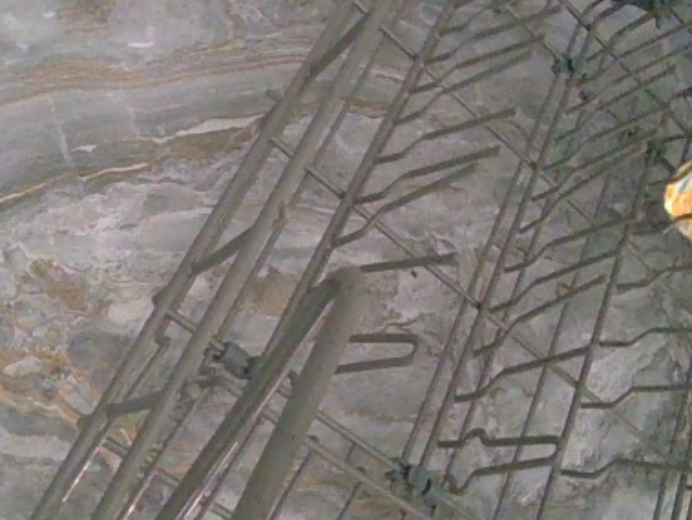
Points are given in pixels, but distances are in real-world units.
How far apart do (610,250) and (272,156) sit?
25.9cm

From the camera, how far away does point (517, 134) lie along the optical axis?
20.71 inches

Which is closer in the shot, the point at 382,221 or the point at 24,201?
the point at 24,201

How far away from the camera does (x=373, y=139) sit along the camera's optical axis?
44.9 centimetres

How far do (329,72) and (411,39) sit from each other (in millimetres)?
79

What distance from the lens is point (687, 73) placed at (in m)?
0.564

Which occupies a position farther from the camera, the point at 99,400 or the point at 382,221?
the point at 382,221

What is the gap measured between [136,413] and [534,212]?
1.023 feet

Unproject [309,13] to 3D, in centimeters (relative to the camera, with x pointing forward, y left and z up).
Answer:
(45.5, 2.4, 15.1)

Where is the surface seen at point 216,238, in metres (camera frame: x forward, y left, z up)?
(0.377, 0.069, 0.011)

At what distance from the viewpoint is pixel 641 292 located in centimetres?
55.2

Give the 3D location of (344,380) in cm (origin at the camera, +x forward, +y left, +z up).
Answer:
(39.6, 0.2, -6.7)

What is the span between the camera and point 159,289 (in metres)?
0.353

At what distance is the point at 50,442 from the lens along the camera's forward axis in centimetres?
30.6

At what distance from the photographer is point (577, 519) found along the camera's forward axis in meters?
0.461

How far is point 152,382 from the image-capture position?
13.34 inches

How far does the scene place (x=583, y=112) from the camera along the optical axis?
0.569 m

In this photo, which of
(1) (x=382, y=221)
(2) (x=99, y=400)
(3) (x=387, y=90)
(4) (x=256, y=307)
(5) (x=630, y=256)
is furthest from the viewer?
(5) (x=630, y=256)

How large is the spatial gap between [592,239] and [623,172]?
75mm

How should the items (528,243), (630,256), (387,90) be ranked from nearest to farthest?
(387,90) → (528,243) → (630,256)

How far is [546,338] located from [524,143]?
14.0 centimetres

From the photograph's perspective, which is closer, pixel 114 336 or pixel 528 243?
pixel 114 336

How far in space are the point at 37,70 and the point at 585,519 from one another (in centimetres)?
41.9
